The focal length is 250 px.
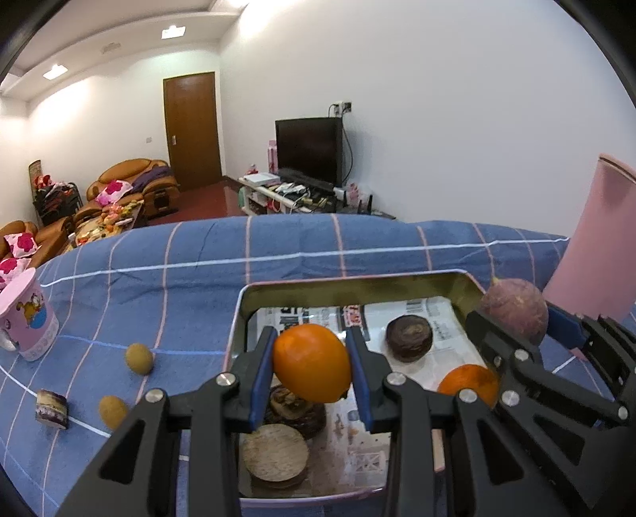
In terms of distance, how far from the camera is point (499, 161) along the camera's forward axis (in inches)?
27.79

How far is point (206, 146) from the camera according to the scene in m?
3.451

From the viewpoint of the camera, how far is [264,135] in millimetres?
2303

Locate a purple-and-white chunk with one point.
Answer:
[51,409]

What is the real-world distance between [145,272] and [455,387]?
292 millimetres

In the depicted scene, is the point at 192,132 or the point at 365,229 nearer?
the point at 365,229

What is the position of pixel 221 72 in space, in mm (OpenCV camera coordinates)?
(-1470, -3252, 2787)

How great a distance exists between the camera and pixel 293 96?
166.3 centimetres

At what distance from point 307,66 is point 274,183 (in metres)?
1.034

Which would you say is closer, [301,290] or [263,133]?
[301,290]

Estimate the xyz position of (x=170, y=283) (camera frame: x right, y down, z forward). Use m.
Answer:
(-0.141, 0.012, 0.216)

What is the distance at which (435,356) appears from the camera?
0.566 feet

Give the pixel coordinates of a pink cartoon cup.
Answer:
(27,318)

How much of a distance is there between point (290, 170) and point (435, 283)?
1.808 metres

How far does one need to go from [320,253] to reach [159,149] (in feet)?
13.604

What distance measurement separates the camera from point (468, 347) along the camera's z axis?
175 mm

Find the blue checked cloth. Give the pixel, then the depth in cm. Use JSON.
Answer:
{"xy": [159, 286], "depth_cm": 21.5}

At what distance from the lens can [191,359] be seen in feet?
0.577

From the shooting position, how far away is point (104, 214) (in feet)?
4.626

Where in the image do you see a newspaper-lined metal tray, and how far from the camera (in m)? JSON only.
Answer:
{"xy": [357, 284], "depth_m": 0.197}

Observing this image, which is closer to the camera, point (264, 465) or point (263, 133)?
point (264, 465)

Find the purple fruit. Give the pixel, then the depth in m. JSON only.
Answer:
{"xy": [514, 308], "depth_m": 0.090}
